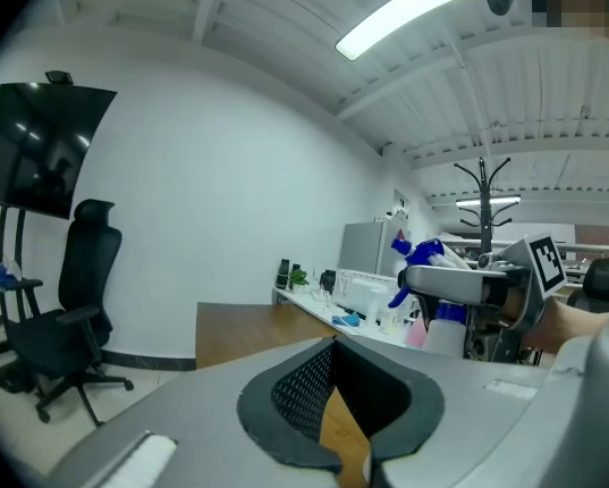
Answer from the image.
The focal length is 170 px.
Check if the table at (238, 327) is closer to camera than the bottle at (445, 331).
no

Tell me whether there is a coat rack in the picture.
Yes, there is a coat rack in the picture.

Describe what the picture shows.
A wide-angle view of a white-walled room shows a black office chair and a wall-side screen on the left, a counter with various items in the middle, and a gripper device holding a blue and white spray bottle on the right.

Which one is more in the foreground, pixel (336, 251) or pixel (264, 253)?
I'd say pixel (264, 253).

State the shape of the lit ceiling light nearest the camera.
Long and rectangular

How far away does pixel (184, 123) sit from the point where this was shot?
About 3.2 feet.

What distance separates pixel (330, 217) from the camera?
It's about 5.6 feet away.

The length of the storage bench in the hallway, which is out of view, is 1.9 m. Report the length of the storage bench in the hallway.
The storage bench in the hallway is 1.9 m long.

